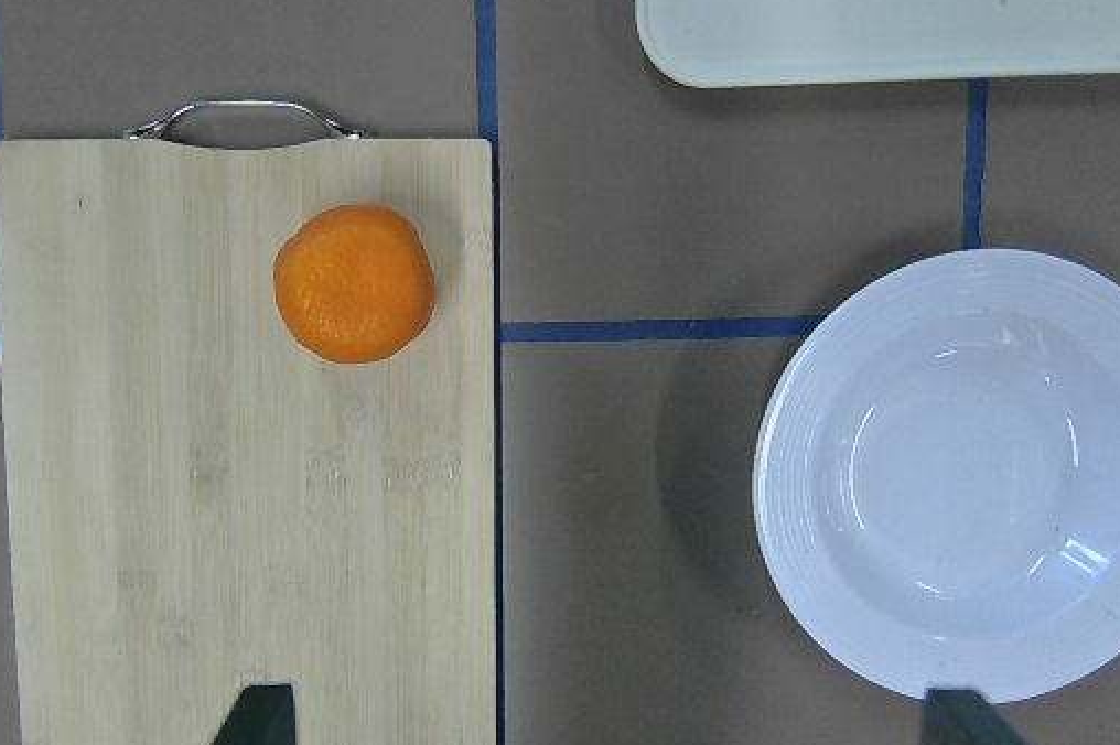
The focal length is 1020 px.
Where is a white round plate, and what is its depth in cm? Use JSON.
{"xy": [980, 494], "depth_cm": 51.9}
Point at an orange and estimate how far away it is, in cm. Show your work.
Location: (353, 278)
Edges: (328, 210), (378, 360)
Apparent size = √((378 - 328)² + (360 - 210)²) = 158 px
True size ≈ 6.9 cm
Depth = focal length · true size / apparent size = 1020 · 6.9 / 158 = 44.5 cm
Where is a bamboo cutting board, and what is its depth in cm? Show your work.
Location: (241, 510)
Edges: (8, 469), (493, 465)
Apparent size = √((493 - 8)² + (469 - 465)²) = 485 px
True size ≈ 24.0 cm
Depth = focal length · true size / apparent size = 1020 · 24.0 / 485 = 50.5 cm
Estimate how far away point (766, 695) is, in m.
0.534
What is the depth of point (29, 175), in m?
0.491
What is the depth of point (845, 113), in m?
0.502
